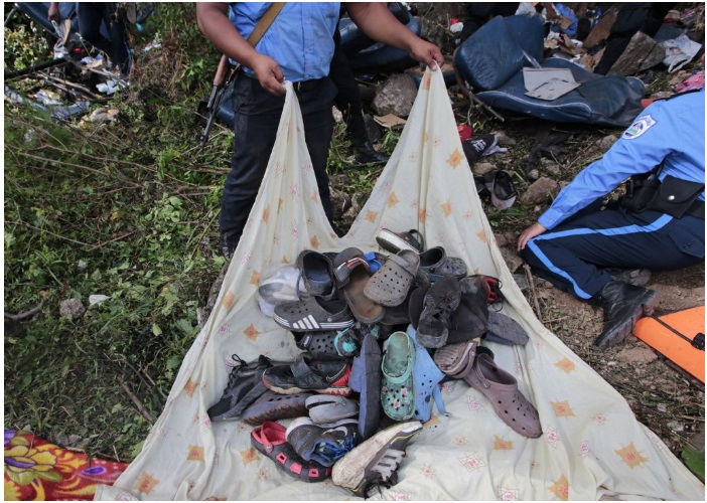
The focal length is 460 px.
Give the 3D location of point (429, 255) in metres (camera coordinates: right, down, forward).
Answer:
(0.35, 0.02, 2.12)

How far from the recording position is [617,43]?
3.81 m

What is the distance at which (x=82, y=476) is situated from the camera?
1.66 meters

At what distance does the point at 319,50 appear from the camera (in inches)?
73.0

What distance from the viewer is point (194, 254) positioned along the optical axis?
2.62 metres

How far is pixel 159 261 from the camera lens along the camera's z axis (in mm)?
2605

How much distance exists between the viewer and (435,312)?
5.76ft

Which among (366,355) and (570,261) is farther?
(570,261)

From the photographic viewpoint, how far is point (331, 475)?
1.52 m

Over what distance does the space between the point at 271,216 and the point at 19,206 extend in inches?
75.5

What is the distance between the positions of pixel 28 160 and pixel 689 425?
388cm

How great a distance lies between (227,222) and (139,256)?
2.29 ft

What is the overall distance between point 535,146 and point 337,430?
2.49 meters

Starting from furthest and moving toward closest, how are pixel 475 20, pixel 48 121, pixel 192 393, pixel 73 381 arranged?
pixel 475 20 > pixel 48 121 > pixel 73 381 > pixel 192 393

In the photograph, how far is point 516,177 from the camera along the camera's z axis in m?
3.06

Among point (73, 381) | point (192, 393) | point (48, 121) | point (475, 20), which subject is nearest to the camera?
point (192, 393)

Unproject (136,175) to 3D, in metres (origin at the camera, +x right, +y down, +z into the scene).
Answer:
(-1.47, -0.52, 3.11)

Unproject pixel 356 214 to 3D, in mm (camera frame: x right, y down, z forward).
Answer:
(15, -226, 2826)

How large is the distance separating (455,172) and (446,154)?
93 millimetres

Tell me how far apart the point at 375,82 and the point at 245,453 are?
3054mm

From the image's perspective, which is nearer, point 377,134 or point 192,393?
point 192,393

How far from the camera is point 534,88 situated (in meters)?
3.36

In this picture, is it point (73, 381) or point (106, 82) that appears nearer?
point (73, 381)
